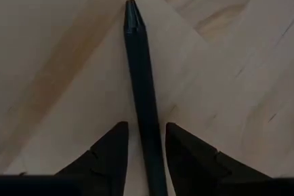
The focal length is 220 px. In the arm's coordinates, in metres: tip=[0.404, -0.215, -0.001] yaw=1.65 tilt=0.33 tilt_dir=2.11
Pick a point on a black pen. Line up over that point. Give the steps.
Black pen: at (139, 73)
Going straight down, the gripper lands at: (148, 133)
Error right in the picture ≈ -0.006 m
Error up in the picture ≈ 0.030 m
Picture right, in the arm's axes = (cos(yaw), sin(yaw)) = (cos(1.65), sin(1.65)) = (-0.079, 0.997)
Picture up, in the arm's axes = (-sin(yaw), cos(yaw)) = (-0.997, -0.079)
Move = error right · picture right + error up · picture up = -0.006 · (-0.079, 0.997) + 0.030 · (-0.997, -0.079) = (-0.029, -0.008) m
Goal = tip + move = (0.404, -0.215) + (-0.029, -0.008) = (0.375, -0.223) m
Distance to move = √((-0.029)² + (-0.008)²) = 0.030 m
Lined up already (within 0.02 m)? 0.030 ≥ 0.02, so no
